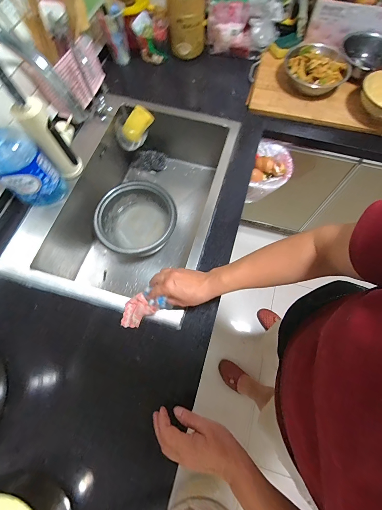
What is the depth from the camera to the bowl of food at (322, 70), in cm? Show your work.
Opposite edges: (284, 70), (351, 70)
Actual span parallel to the image plane ~ 20.0 cm
Span in pixels = 351 - 284 = 67 px
Focal length ~ 260 px
Depth = focal length * actual span / span in pixels = 260 * 20.0 / 67 = 77.6 cm
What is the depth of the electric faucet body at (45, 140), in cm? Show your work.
Opposite edges: (14, 103), (74, 179)
Actual span parallel to the image plane ~ 22.4 cm
Span in pixels = sqrt((74 - 14)**2 + (179 - 103)**2) = 97 px
Depth = focal length * actual span / span in pixels = 260 * 22.4 / 97 = 60.0 cm
